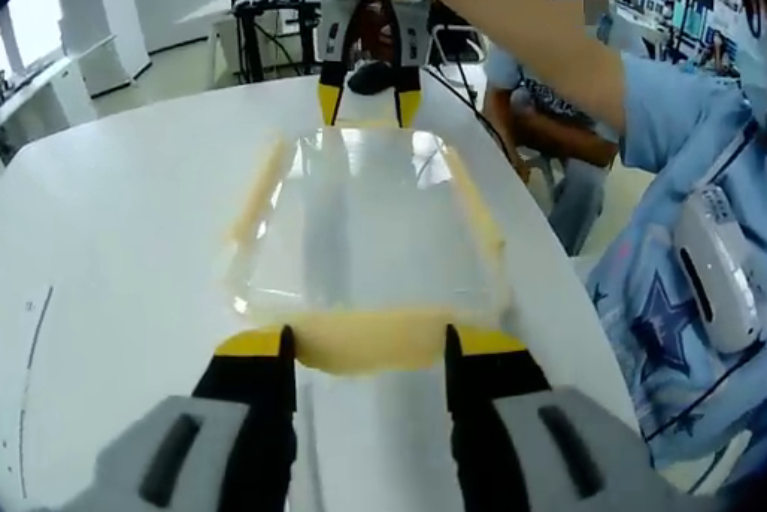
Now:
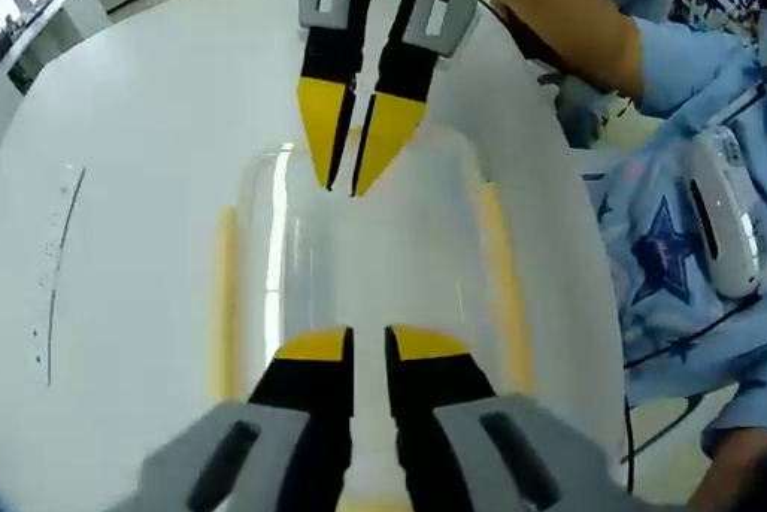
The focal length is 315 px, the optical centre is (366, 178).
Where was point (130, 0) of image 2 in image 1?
[115, 89]
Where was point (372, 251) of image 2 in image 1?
[379, 419]
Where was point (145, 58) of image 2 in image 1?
[120, 171]
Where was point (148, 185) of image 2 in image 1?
[124, 325]
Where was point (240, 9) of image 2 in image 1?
[219, 127]
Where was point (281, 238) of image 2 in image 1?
hidden
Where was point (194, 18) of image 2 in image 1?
[172, 131]
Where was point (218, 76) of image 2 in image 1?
[195, 208]
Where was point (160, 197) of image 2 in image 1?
[137, 342]
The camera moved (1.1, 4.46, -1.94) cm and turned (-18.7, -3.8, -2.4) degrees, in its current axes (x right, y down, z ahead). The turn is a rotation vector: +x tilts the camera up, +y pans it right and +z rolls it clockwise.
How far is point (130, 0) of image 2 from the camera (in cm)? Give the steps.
Same point in image 1: (115, 89)
Lens distortion: too large to triangulate
Depth ≈ 260.4 cm
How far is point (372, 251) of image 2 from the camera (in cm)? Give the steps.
Same point in image 1: (379, 419)
Lens distortion: too large to triangulate
Depth ≈ 22.0 cm
